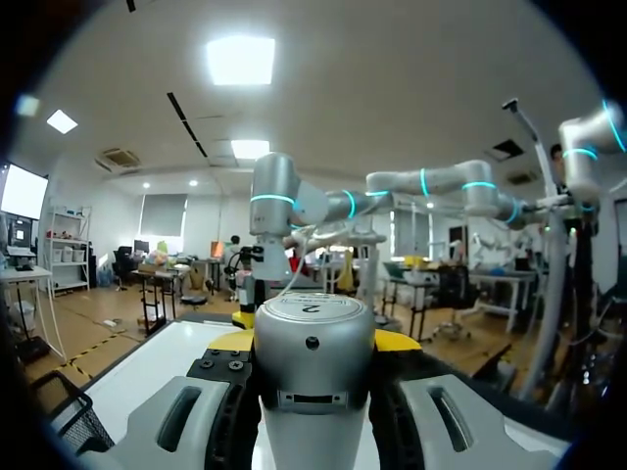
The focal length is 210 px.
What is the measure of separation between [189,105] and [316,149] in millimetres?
2060

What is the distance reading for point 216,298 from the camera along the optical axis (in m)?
3.772

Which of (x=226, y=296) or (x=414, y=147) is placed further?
(x=226, y=296)

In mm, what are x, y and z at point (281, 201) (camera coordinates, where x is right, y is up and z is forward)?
(-78, 87, 436)

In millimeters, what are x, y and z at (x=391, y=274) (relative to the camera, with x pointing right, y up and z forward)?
(926, -415, 2499)

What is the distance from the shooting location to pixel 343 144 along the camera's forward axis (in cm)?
291.2

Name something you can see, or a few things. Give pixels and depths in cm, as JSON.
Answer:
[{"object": "probe", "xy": [313, 363], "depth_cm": 6.6}]

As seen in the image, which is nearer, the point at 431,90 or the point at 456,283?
the point at 431,90

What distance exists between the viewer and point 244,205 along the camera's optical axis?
4560mm

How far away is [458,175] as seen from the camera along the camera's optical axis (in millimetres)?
551

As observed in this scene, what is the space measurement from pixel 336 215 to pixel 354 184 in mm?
3902

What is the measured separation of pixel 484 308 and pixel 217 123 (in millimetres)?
5020

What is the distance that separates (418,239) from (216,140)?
481.7 cm

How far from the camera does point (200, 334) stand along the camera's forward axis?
1.476ft

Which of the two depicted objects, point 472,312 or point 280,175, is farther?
point 472,312

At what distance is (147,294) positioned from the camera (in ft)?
10.013

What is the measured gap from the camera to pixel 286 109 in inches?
81.90

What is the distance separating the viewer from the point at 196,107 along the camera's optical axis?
1.759 meters
